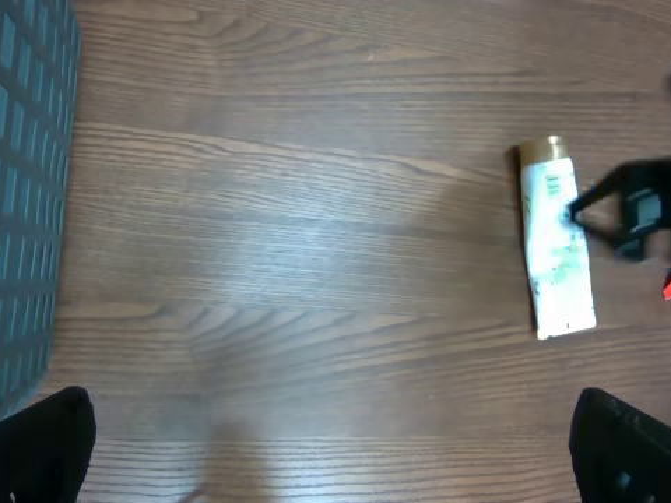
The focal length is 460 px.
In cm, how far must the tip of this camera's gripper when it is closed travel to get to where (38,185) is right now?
29.3

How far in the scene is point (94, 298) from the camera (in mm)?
398

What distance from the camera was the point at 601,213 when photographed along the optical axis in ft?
1.659

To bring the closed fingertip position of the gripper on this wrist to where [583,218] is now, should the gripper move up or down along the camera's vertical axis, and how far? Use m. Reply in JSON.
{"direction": "up", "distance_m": 0.060}

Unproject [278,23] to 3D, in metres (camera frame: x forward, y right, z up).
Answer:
(0.456, -0.057, 0.231)

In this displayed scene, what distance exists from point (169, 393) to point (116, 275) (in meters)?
0.117

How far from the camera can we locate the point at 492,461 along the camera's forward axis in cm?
47.9

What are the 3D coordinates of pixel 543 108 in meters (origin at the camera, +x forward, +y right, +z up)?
(0.523, 0.237, 0.164)

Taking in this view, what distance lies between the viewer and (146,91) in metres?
0.421

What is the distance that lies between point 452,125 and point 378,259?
0.170 metres

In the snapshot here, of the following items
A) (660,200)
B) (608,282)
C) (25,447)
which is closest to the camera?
(25,447)

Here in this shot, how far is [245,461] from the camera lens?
1.376 ft

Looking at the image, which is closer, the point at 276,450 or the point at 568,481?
the point at 276,450

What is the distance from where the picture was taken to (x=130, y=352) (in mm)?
402

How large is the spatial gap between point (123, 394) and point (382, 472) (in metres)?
0.258

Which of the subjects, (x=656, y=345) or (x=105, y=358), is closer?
(x=105, y=358)

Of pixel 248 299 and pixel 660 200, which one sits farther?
pixel 248 299

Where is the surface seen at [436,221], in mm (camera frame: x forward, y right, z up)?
(482, 106, 32)

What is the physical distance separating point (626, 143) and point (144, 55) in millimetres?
546

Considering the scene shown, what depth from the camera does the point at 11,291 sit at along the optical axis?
0.849 feet

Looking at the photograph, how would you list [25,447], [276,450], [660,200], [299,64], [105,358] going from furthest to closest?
[299,64], [276,450], [105,358], [660,200], [25,447]

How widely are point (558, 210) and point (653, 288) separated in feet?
0.600

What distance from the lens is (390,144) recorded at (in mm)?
475

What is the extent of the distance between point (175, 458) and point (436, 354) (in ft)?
0.889

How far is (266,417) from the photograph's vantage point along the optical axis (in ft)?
1.400

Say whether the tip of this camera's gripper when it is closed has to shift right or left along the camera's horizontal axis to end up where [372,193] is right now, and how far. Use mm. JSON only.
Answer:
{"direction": "right", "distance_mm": 41}

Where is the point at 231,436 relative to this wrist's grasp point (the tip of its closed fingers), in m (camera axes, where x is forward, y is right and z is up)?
(0.323, -0.094, -0.138)
